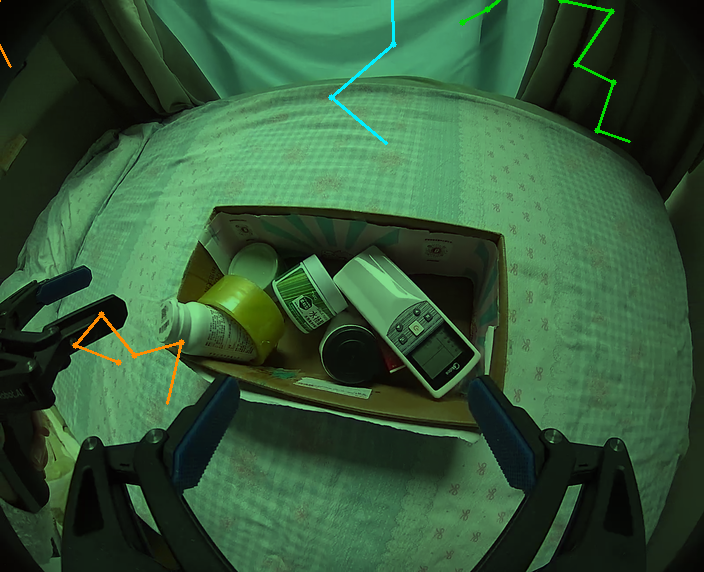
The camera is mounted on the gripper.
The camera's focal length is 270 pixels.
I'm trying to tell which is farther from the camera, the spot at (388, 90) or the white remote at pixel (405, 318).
Of the spot at (388, 90) and the white remote at pixel (405, 318), the more distant from the viewpoint is the spot at (388, 90).
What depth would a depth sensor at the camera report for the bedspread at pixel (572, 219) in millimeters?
The camera is separated from the bedspread at pixel (572, 219) by 302mm.
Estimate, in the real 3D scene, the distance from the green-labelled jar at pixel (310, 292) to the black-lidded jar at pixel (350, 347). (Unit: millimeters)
Going straight from the green-labelled jar at pixel (310, 292) to the black-lidded jar at pixel (350, 347) covers 65mm.
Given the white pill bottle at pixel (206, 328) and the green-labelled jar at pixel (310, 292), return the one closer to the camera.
From the camera's viewpoint, the closer of the white pill bottle at pixel (206, 328) and the green-labelled jar at pixel (310, 292) is the white pill bottle.
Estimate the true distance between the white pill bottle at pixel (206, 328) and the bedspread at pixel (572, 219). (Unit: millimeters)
In the real scene, the white pill bottle at pixel (206, 328) and the bedspread at pixel (572, 219) are separated by 506mm, point to point.
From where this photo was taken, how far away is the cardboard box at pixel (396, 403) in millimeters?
The camera sees the cardboard box at pixel (396, 403) at a depth of 205mm.
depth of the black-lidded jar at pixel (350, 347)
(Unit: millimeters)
Along the camera's viewing axis, the black-lidded jar at pixel (350, 347) is 243mm out.
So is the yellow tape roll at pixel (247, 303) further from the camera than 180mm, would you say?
Yes.
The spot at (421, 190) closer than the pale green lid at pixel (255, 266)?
No.
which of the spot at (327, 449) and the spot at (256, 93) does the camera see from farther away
Measured from the camera, the farther of the spot at (327, 449) and the spot at (256, 93) is the spot at (256, 93).
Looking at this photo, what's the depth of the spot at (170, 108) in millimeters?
The picture puts the spot at (170, 108) at a depth of 619mm.
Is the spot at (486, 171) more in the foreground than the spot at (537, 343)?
No.
